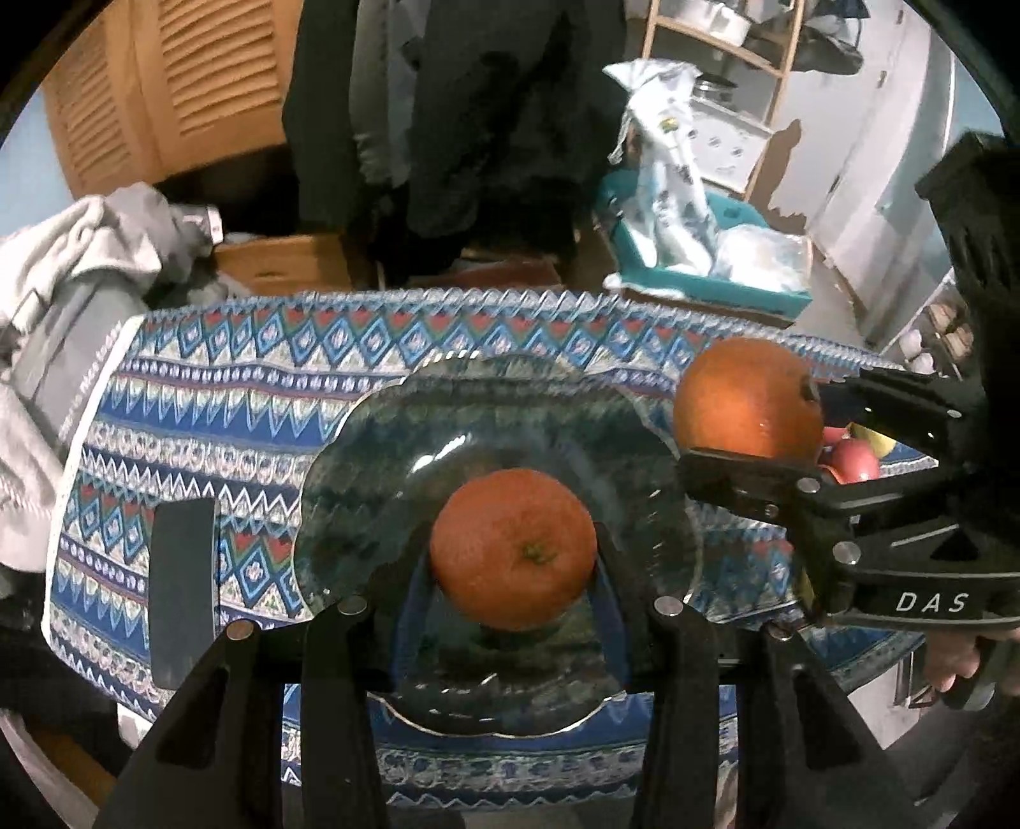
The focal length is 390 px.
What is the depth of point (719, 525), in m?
0.263
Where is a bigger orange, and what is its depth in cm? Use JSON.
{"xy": [511, 551], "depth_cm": 8.6}
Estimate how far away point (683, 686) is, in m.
0.051
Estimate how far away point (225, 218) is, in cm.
60.9
